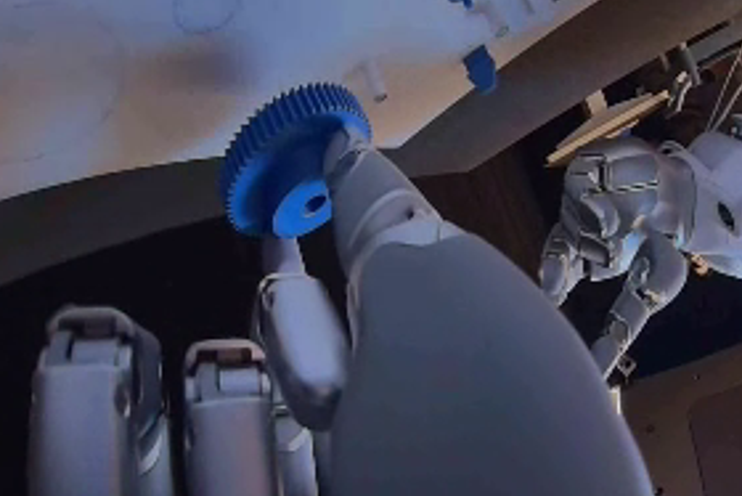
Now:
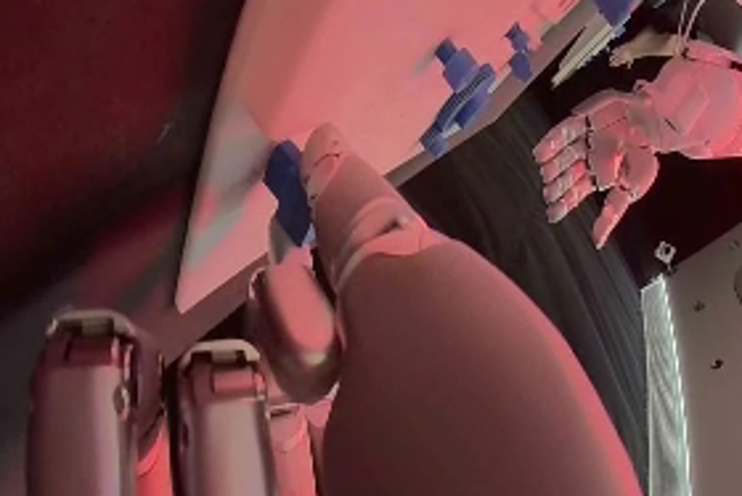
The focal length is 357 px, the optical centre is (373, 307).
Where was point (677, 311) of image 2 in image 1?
[625, 428]
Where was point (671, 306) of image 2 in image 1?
[621, 421]
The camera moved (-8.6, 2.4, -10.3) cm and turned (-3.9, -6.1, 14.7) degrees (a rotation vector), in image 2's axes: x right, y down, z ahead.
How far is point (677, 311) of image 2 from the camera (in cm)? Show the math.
In image 1: (625, 428)
Lens distortion: too large to triangulate
Depth by eye ≈ 217.8 cm
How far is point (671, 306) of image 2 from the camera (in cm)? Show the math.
In image 1: (621, 421)
Lens distortion: too large to triangulate
Depth by eye ≈ 225.3 cm
